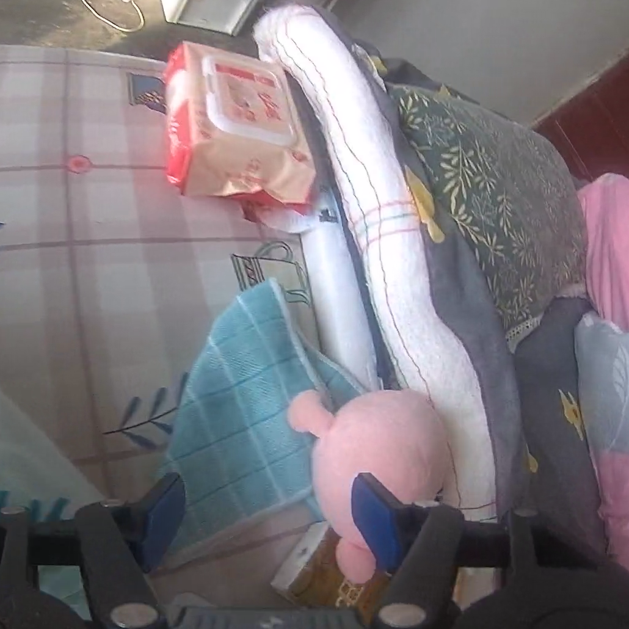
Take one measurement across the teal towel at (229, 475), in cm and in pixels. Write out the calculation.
Real size: about 15.6 cm
Endpoints: (192, 554), (298, 334)
Apparent size = sqrt((298 - 192)^2 + (554 - 334)^2) = 244 px
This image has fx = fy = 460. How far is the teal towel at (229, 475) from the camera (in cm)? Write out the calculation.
Depth = focal length * real size / apparent size = 460 * 15.6 / 244 = 29.4 cm
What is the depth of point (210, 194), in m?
0.317
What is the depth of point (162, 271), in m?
0.303
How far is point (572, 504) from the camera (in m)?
0.411
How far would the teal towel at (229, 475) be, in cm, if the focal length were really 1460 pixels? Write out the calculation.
Depth = focal length * real size / apparent size = 1460 * 15.6 / 244 = 93.3 cm
